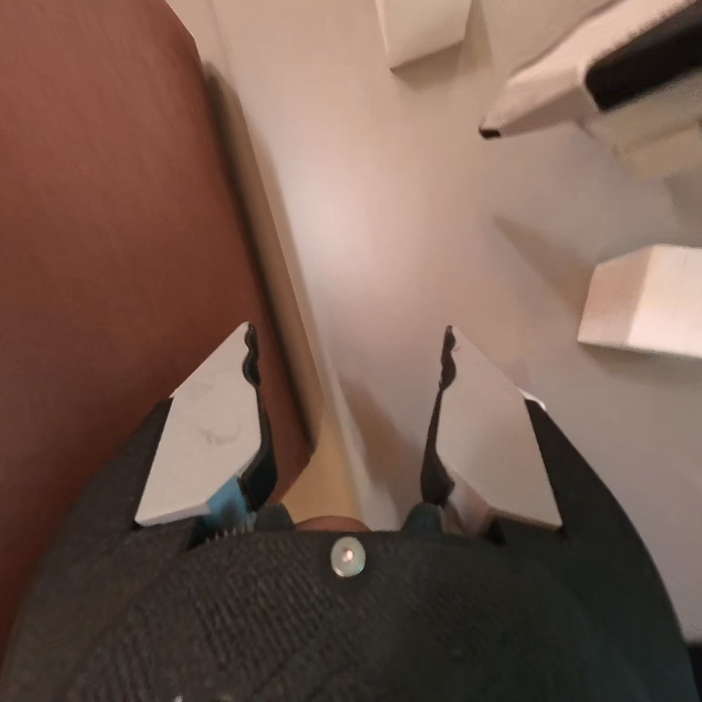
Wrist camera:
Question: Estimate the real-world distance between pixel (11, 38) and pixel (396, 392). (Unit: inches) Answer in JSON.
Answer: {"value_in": 9.4}

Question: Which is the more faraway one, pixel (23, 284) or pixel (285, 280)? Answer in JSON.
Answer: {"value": "pixel (285, 280)"}

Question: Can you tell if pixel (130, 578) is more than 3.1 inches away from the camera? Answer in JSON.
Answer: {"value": false}

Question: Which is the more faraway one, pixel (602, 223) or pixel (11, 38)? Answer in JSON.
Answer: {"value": "pixel (602, 223)"}

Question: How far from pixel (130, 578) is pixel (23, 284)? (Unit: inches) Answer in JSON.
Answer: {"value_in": 3.9}

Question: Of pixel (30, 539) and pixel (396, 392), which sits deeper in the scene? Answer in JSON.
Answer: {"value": "pixel (396, 392)"}

